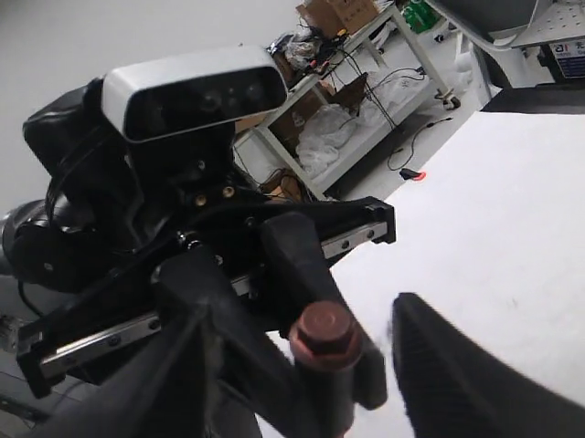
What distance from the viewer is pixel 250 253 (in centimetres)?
21.3

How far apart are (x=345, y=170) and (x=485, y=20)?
1242mm

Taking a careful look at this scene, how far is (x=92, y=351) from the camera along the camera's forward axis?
0.595ft

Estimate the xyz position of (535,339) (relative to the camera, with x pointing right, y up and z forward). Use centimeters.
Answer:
(21.9, -12.8, 41.4)

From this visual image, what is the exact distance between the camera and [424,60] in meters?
2.39

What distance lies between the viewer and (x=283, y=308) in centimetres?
18.8

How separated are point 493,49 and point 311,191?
131.7 centimetres

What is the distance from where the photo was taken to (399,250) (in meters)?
0.64

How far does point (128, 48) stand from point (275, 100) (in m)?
3.99

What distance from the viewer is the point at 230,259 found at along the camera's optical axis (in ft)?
0.68

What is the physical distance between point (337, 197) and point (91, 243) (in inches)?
87.02

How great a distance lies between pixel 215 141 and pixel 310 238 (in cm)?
7.9

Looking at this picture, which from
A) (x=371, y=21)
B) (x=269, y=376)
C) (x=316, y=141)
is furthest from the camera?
(x=316, y=141)

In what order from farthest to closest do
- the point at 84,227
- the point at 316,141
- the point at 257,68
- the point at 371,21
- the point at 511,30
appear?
the point at 316,141 > the point at 371,21 > the point at 511,30 > the point at 84,227 > the point at 257,68

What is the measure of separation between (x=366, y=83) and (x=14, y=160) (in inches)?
112.40

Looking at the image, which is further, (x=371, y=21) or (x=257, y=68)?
(x=371, y=21)

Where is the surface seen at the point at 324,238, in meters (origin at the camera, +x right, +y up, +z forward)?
(0.015, -0.020, 0.226)

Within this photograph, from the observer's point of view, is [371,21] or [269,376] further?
[371,21]

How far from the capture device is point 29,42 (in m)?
3.52

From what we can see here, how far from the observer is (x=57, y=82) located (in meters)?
3.63

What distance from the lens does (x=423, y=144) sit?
2241 millimetres

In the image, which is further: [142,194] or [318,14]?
[318,14]

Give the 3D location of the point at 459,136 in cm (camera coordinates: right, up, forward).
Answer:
(27.6, 10.6, 75.8)
